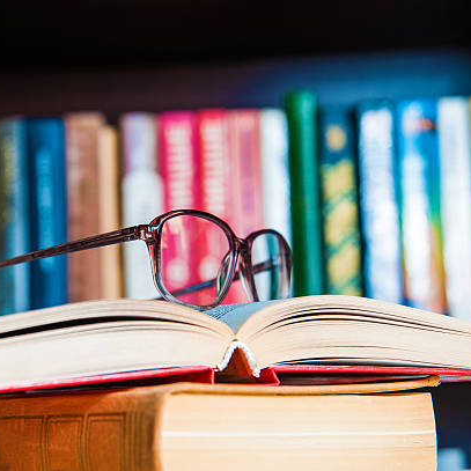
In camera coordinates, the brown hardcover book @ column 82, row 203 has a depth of 1.037 m.
